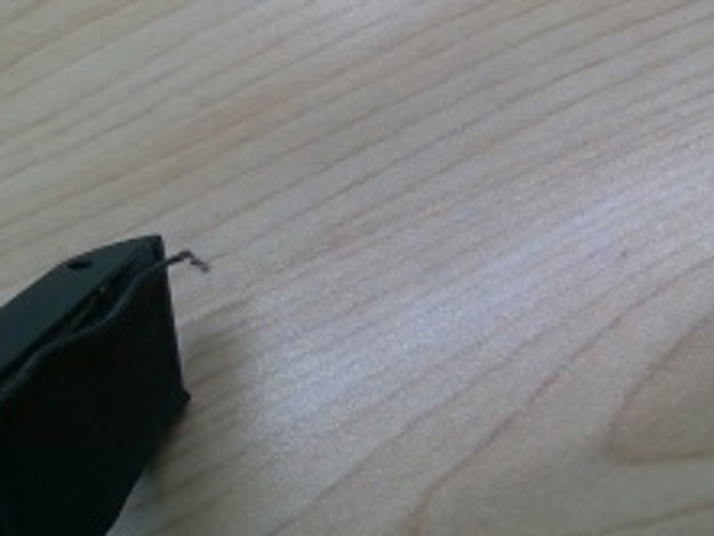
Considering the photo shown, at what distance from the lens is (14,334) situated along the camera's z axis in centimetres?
6.9

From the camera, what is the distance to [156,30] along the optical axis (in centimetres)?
12.9

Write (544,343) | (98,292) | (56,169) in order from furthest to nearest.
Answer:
(56,169), (544,343), (98,292)

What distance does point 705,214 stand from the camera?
0.10 meters

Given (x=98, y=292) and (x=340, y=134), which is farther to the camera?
(x=340, y=134)

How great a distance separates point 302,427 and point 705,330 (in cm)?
5.9

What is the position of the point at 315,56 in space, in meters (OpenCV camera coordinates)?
(-0.007, -0.037, 0.123)

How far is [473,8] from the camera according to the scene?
0.12 m

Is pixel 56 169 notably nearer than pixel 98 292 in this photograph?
No

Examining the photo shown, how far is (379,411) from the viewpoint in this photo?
9.7 cm

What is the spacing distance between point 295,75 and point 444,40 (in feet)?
0.09

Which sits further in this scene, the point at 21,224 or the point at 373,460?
the point at 21,224

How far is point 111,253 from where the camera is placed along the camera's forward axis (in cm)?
8.4

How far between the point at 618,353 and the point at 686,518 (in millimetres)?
23

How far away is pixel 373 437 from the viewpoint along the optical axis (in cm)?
9.6

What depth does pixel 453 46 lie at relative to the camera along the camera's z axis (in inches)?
4.75

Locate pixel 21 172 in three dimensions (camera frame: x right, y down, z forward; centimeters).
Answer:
(-5.4, -1.5, 11.9)

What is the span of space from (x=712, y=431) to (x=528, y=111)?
0.06 m

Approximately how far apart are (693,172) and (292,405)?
7.1 cm

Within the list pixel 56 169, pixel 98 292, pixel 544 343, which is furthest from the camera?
pixel 56 169

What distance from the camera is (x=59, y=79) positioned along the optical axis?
0.416 ft

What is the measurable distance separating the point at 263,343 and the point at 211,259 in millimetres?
16

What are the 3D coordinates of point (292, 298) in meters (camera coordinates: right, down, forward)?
(-0.009, 0.004, 0.105)
